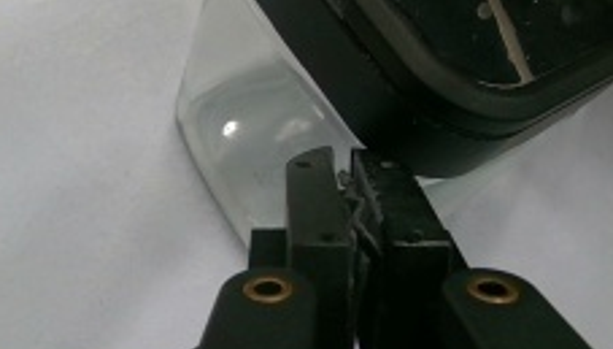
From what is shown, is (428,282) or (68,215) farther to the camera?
(68,215)

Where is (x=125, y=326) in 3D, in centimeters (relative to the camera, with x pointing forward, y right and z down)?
(13.9, -4.4, 3.7)

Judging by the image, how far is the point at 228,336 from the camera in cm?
6.4

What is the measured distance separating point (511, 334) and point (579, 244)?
15.7cm

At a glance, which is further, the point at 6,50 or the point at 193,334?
the point at 6,50

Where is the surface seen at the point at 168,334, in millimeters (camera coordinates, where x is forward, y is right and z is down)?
(142, -34, 39)

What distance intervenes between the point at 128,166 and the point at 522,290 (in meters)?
0.117

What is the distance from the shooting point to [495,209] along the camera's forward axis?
20.0 centimetres

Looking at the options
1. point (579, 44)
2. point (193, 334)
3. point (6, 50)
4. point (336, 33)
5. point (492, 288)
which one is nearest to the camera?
point (492, 288)

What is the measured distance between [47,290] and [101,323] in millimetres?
15

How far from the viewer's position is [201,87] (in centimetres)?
18.0

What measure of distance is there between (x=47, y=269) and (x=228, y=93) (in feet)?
0.247

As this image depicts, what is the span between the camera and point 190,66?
18.4 cm

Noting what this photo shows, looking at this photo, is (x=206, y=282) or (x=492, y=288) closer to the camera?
(x=492, y=288)

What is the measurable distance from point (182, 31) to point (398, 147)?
0.112 meters

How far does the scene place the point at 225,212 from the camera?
6.40 inches

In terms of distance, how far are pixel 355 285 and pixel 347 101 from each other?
0.034 m

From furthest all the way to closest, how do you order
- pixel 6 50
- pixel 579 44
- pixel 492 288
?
pixel 6 50
pixel 579 44
pixel 492 288

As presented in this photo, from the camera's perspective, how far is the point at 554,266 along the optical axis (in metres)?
0.196

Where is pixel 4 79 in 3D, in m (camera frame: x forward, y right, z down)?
(0.160, -0.084, -0.026)

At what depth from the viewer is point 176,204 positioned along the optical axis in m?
0.160

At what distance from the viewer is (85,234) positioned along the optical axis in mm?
147

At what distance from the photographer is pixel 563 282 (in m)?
0.194
